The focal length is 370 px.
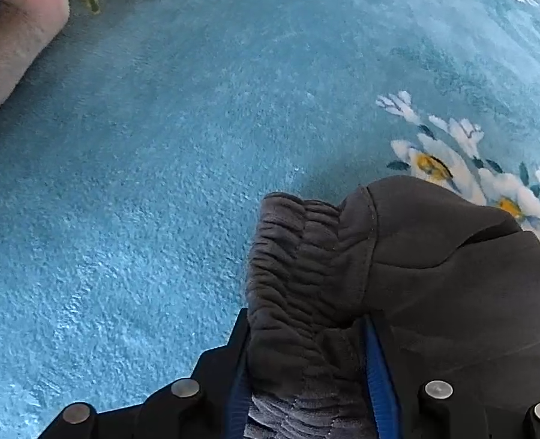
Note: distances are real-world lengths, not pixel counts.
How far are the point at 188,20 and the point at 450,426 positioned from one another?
0.244 meters

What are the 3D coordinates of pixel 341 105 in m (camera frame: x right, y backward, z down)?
(0.041, -0.207, -0.067)

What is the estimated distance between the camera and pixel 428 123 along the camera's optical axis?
8.76 inches

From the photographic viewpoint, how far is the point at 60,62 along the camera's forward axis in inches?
6.83

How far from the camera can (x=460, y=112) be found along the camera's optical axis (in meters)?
0.238

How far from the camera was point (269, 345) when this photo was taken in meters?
0.107

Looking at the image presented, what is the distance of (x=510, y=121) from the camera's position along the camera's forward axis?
25.4cm

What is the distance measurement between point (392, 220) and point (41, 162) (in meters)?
0.157

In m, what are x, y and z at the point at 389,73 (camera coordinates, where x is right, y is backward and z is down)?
(0.081, -0.234, -0.102)

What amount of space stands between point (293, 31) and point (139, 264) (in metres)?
0.182

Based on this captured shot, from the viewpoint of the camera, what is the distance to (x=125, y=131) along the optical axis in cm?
16.5

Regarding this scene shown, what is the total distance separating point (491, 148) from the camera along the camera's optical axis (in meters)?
0.229

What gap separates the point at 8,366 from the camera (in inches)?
4.22

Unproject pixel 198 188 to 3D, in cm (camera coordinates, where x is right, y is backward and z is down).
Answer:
(-3.2, -16.2, -1.4)

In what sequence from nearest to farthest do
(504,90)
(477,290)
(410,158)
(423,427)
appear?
(423,427)
(477,290)
(410,158)
(504,90)

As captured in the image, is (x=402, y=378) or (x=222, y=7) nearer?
(x=402, y=378)

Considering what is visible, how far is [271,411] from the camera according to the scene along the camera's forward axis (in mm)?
105

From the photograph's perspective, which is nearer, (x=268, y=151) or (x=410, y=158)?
(x=268, y=151)

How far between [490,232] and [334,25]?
0.187 meters

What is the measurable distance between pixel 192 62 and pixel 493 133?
0.220 m

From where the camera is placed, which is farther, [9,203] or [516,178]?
[516,178]

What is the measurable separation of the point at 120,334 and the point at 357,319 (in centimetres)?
8.7

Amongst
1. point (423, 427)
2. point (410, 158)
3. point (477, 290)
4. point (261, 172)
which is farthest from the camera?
point (410, 158)
